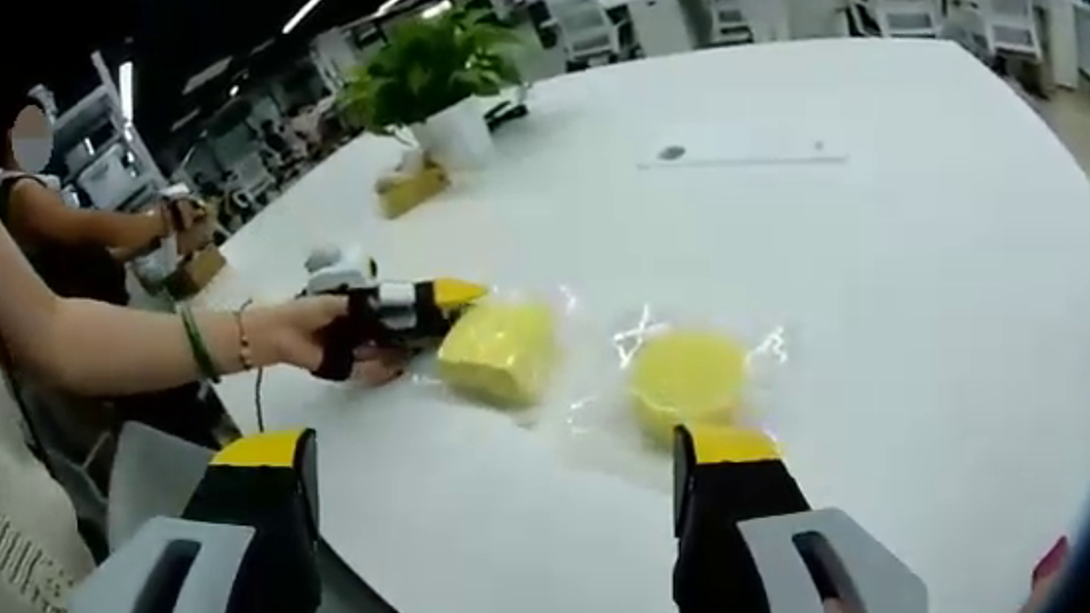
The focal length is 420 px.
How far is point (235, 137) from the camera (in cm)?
465.1
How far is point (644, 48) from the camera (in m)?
2.763
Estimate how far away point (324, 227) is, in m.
0.956
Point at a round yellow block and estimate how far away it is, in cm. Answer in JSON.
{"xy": [685, 373], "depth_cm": 23.4}
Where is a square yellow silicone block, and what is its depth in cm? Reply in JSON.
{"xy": [497, 356], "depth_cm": 31.9}
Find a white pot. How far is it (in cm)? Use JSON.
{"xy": [453, 135], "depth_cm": 77.9}
